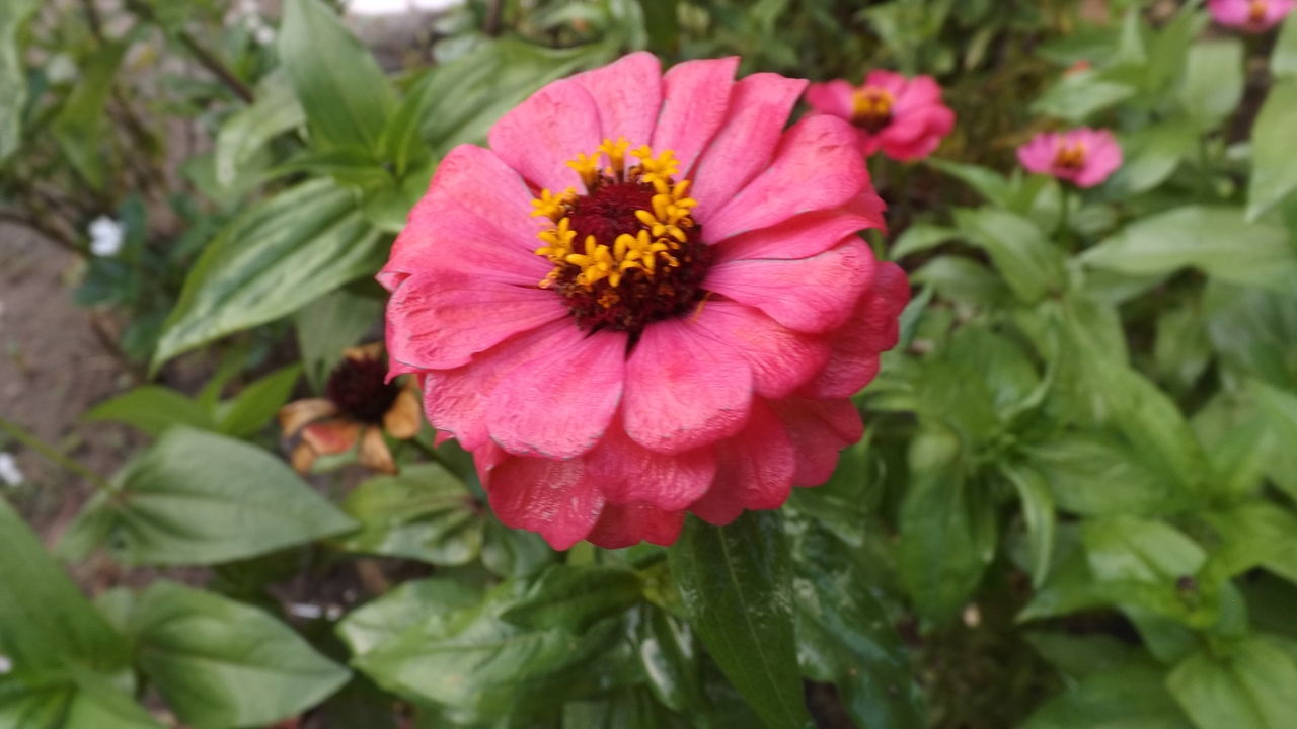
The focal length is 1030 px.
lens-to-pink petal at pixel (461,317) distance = 13.5 cm
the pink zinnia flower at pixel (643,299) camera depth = 14.2 cm
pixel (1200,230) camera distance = 26.6 cm
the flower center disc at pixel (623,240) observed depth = 13.9 cm
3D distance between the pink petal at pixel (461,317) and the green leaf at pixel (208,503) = 13.3 cm
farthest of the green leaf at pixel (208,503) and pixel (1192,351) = pixel (1192,351)
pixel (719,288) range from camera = 14.1 cm
